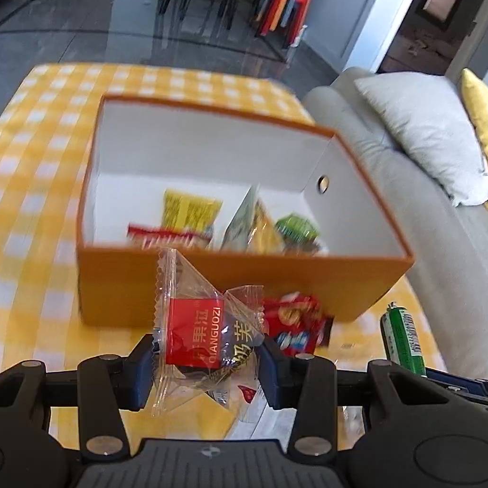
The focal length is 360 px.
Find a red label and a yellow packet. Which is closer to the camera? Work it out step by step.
Red label: at (196, 321), depth ≈ 13.1 cm
Yellow packet: at (185, 212), depth ≈ 39.8 cm
Compare the depths: 13.1 < 39.8
Closer to the camera: red label
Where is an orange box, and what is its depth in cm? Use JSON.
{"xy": [151, 145], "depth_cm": 40.2}
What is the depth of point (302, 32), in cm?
247.9
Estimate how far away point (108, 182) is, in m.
0.415
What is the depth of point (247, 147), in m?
0.424
